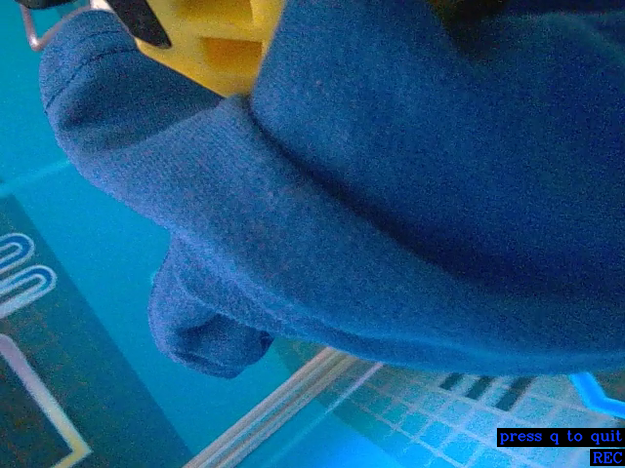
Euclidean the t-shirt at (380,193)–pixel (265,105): 23 millimeters
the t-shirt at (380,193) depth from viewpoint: 59 millimeters
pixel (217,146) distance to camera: 66 millimeters
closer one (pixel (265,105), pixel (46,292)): Pixel (265,105)
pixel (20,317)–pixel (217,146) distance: 605 millimeters
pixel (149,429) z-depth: 550 millimeters
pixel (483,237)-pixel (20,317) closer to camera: Pixel (483,237)
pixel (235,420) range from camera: 595 millimeters
